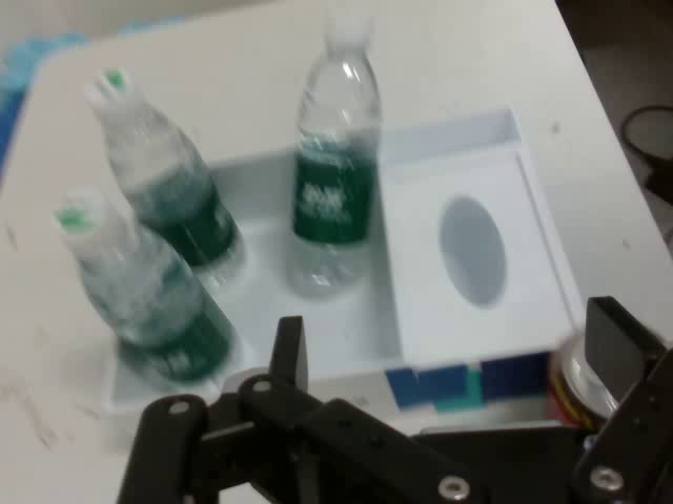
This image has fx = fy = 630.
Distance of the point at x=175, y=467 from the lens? 10.7 centimeters
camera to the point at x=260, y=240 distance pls 53.3 centimeters
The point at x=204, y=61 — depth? 70.9 centimeters
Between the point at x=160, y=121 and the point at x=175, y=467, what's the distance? 35.8 centimeters
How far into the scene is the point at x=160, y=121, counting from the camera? 43.0 centimeters
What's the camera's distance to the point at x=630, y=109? 149.2 centimeters
